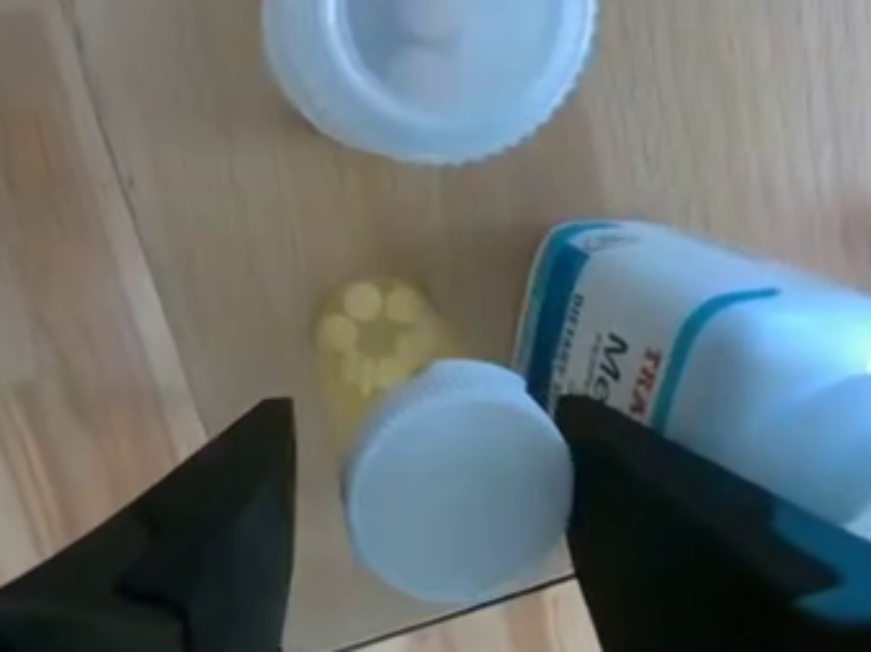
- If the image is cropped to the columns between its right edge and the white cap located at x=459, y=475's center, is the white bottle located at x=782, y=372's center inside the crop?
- yes
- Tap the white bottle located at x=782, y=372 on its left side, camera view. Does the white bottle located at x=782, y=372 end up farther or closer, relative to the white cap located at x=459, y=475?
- farther
